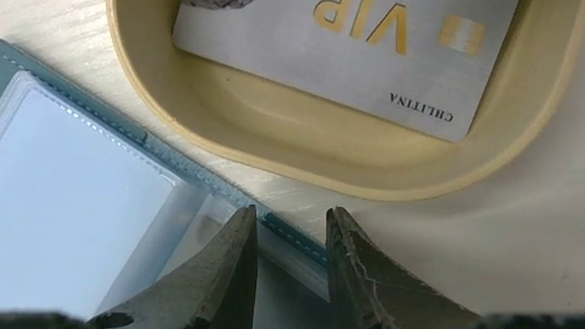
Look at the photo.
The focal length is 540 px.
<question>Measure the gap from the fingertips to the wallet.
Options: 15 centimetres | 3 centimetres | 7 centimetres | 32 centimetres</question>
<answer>7 centimetres</answer>
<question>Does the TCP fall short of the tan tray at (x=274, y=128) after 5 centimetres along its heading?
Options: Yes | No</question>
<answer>No</answer>
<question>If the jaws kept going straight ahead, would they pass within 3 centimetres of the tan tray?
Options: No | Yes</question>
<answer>Yes</answer>
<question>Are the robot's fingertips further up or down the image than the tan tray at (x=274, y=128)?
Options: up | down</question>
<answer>down</answer>
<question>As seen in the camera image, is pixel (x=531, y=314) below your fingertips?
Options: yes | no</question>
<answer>yes</answer>
